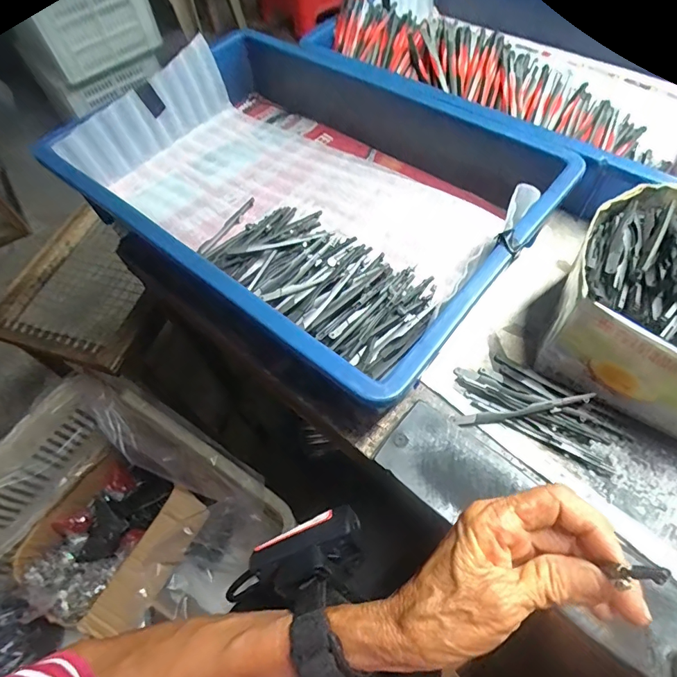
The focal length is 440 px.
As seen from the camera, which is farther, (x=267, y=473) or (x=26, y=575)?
(x=267, y=473)

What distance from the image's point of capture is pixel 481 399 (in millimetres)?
338

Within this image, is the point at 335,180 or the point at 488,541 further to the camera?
the point at 335,180

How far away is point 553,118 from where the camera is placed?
427 millimetres

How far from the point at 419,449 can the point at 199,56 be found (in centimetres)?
47.2

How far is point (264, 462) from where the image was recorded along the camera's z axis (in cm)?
93.8

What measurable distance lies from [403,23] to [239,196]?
0.895 feet

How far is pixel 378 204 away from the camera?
0.442 m

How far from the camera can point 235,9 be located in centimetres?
161.5

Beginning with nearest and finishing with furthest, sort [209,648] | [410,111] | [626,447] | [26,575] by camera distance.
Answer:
[209,648], [626,447], [410,111], [26,575]

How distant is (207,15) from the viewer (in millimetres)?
1621

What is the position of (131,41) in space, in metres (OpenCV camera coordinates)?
(-0.573, -0.822, 1.213)

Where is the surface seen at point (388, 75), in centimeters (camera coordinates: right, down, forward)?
(5.3, -27.7, 46.2)

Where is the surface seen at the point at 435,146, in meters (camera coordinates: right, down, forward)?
(0.097, -0.192, 0.438)

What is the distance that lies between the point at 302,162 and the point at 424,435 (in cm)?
33.0

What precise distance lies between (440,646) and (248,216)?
0.388 metres

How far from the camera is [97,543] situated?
71.9 centimetres

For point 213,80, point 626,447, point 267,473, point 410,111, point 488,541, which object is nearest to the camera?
point 488,541

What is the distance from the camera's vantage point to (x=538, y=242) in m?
0.419

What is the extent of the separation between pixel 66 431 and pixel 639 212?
2.596 feet

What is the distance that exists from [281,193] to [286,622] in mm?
382

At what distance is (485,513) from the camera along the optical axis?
0.220 metres
